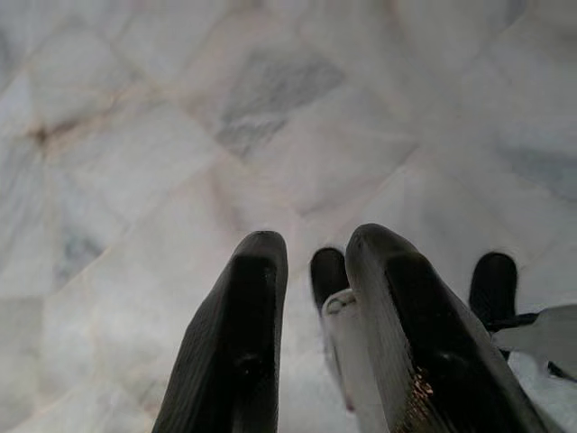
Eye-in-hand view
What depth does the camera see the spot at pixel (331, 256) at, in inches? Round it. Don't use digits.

Twenty-six inches.

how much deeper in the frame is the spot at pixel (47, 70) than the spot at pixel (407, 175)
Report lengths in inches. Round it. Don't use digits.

Five inches.

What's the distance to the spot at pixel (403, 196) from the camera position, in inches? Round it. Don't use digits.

Twenty-six inches.

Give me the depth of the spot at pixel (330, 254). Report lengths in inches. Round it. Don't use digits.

Twenty-six inches.

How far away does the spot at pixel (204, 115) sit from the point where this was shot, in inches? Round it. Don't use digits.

Twenty-eight inches.

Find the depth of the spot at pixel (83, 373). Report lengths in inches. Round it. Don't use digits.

Twenty-seven inches.

